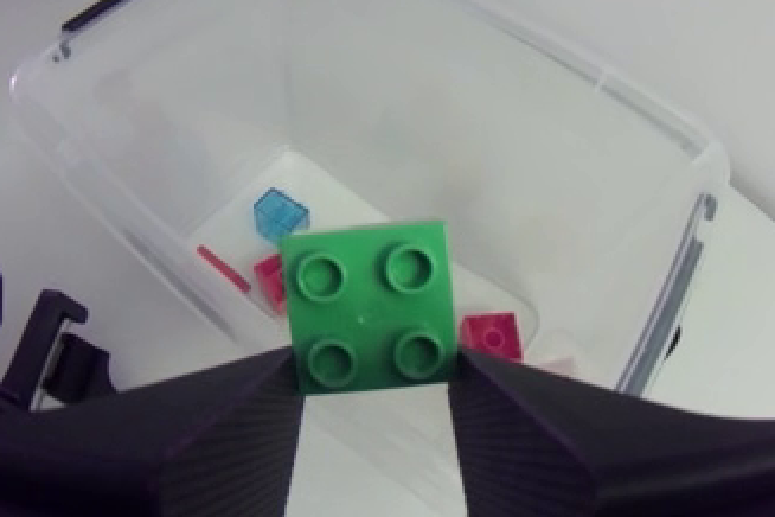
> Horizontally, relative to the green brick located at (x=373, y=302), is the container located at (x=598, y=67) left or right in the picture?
right
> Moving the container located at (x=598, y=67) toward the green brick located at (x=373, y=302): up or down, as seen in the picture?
down
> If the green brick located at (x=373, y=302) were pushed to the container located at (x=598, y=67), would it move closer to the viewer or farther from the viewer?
farther
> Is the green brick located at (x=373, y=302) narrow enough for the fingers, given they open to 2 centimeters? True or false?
false
